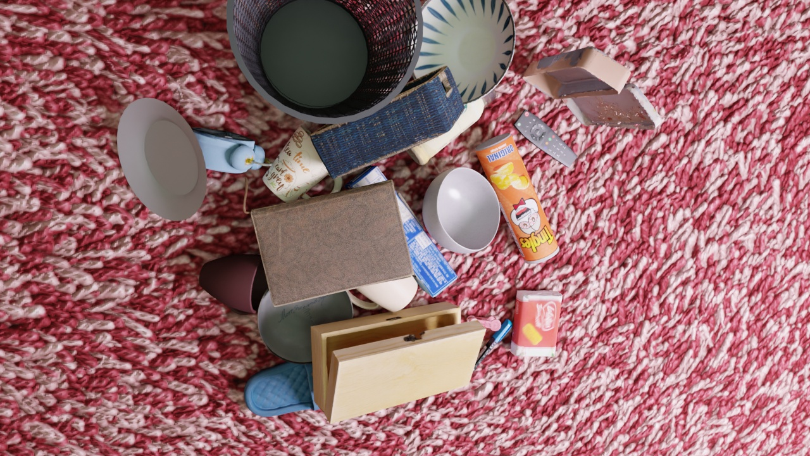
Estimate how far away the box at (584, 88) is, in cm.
86.6
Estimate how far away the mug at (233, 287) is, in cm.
87.9
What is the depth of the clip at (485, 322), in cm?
100.0
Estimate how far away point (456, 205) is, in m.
0.888
